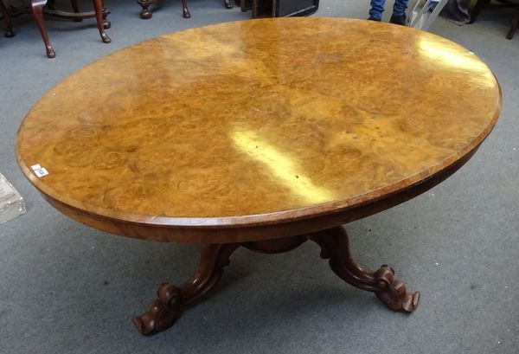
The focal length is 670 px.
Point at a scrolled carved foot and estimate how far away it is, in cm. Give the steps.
Location: (362, 274)
Edge pixels: (312, 234), (414, 309)
Apparent size = sqrt((414 - 312)^2 + (309 - 234)^2) = 127 px
Physical size ≈ 40.2 cm
Depth = focal length * physical size / apparent size = 670 * 40.2 / 127 = 212.1 cm
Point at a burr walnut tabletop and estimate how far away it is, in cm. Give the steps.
Location: (259, 139)
Edge pixels: (23, 170), (497, 108)
Apparent size = sqrt((497 - 23)^2 + (170 - 108)^2) = 478 px
Physical size ≈ 128.0 cm
Depth = focal length * physical size / apparent size = 670 * 128.0 / 478 = 179.4 cm
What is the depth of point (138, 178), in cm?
162.2
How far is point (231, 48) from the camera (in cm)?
221.0
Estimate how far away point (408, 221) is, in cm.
250.4
